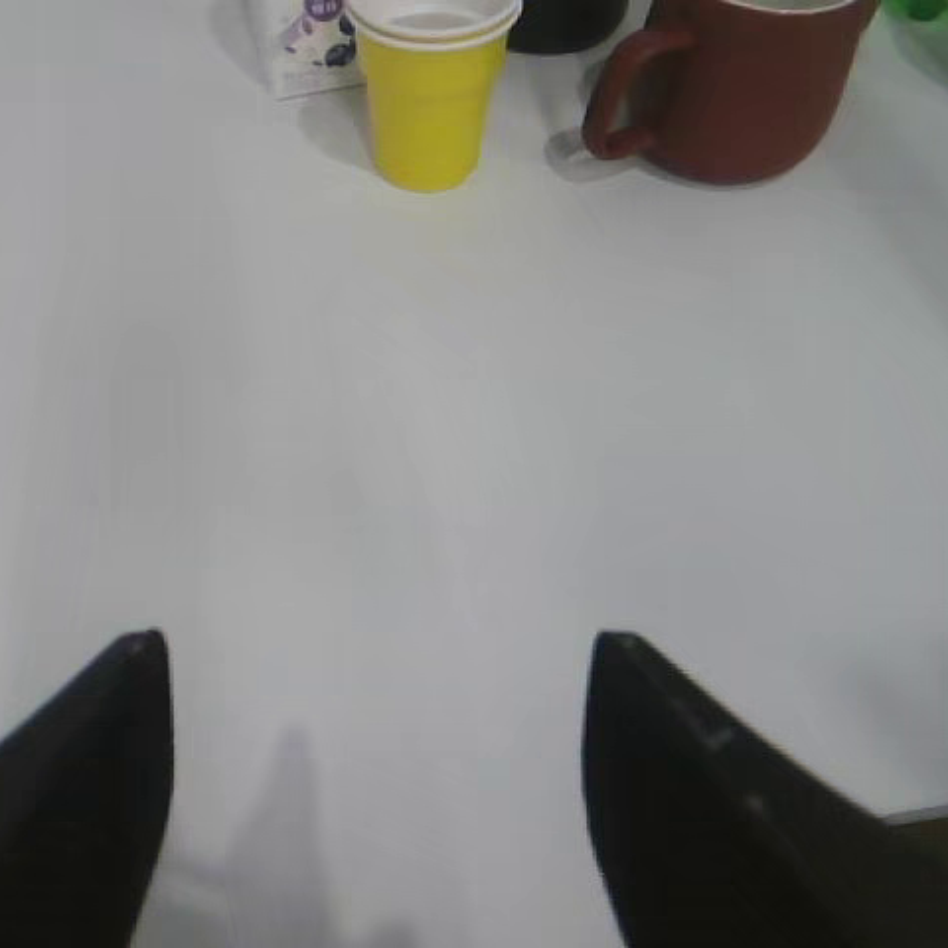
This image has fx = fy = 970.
As shown by the wrist cam, the gripper reaches the cup located at (731, 83) in aim by moving up.
In the left-right direction, the cup located at (731, 83) is displaced from the claw by 150 mm to the right.
From the viewpoint of this photo, the cup located at (731, 83) is 398 mm away.
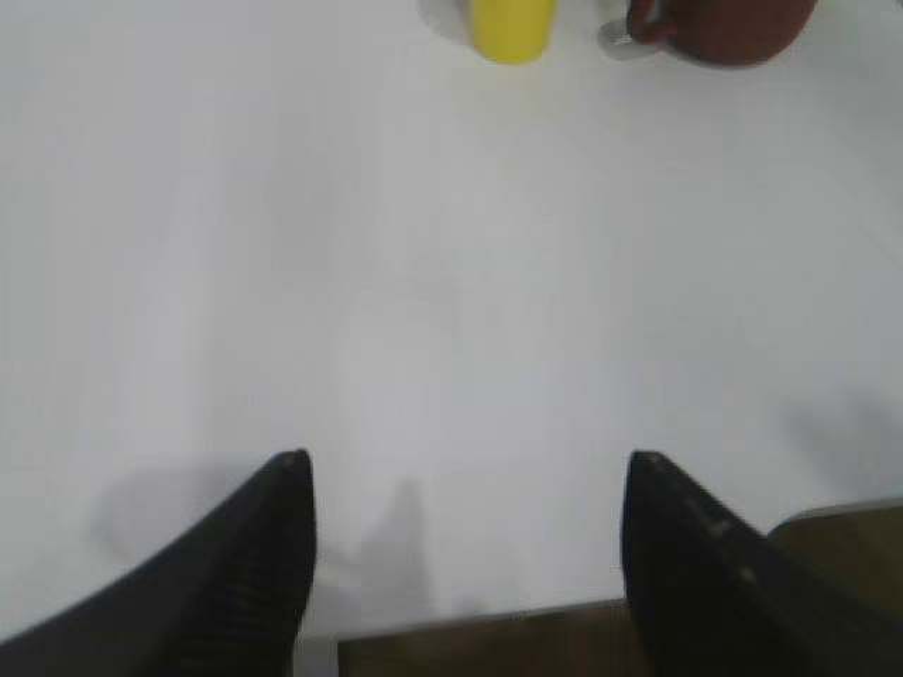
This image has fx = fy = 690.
As shown by the wrist cam, the gripper reaches the yellow cup in aim by moving up.
In the left-right direction, the yellow cup is displaced from the claw by 30 mm to the right.
From the viewpoint of this photo, the yellow cup is 412 mm away.
